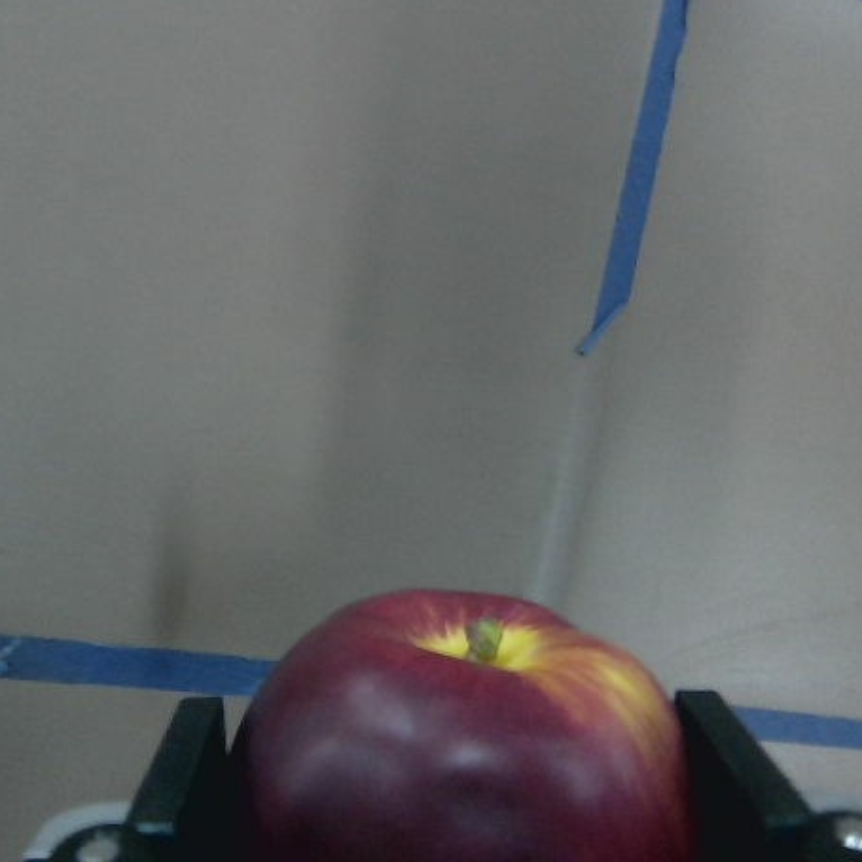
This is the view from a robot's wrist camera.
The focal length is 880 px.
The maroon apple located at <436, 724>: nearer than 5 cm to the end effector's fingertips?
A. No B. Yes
B

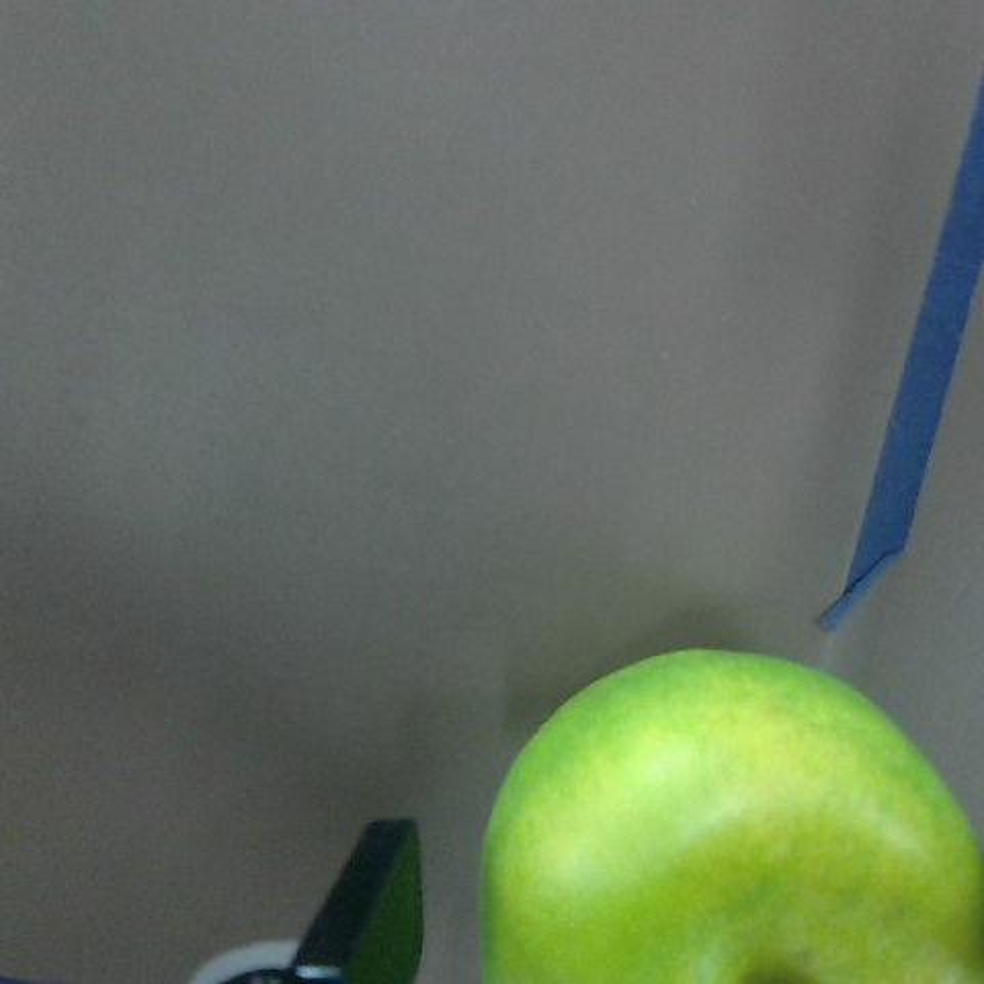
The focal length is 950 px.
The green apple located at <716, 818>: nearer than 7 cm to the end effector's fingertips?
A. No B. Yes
B

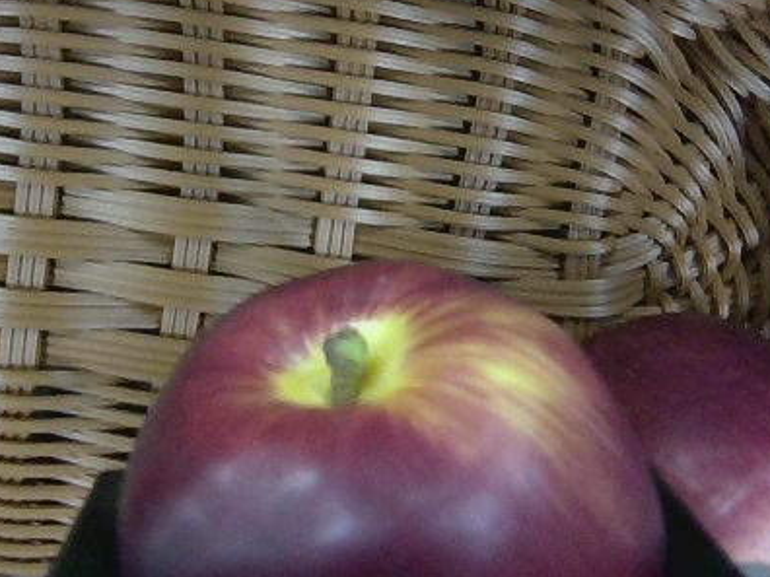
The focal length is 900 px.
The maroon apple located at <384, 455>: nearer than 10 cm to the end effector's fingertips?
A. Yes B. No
A

